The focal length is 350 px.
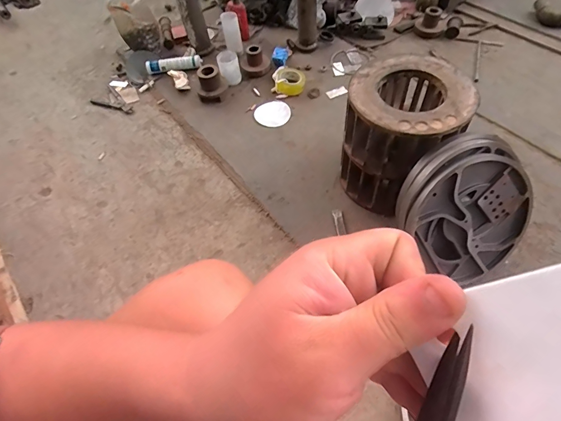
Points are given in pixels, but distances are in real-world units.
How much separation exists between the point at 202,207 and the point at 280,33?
96.7 centimetres

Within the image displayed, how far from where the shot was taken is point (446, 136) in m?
0.776

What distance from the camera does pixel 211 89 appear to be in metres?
1.317

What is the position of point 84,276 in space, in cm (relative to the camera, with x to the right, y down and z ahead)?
(-55.8, 18.8, 98.6)

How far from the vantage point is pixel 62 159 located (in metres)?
1.281

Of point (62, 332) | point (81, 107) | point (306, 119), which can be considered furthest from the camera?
point (81, 107)

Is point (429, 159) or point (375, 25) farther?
point (375, 25)

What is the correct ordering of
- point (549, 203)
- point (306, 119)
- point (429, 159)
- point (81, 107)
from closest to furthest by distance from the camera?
point (429, 159) → point (549, 203) → point (306, 119) → point (81, 107)

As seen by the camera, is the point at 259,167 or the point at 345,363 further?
the point at 259,167

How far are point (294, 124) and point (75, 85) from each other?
97.7cm

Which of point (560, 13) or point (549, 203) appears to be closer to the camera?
point (549, 203)

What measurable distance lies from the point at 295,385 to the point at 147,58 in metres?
1.595

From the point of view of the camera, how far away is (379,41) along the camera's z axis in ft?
4.920

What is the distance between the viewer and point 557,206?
100.8 centimetres

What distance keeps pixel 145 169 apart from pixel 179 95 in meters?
0.372

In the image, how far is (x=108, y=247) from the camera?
1.046 meters

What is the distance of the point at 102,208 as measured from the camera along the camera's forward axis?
3.679ft

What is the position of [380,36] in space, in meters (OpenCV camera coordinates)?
(0.433, -0.752, 1.500)

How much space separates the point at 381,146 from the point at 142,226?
2.400ft

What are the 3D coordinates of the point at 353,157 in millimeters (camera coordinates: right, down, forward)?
(199, -143, 940)

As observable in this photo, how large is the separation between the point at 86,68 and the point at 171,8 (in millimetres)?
508

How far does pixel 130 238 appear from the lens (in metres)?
1.048

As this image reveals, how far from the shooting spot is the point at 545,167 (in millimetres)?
1095
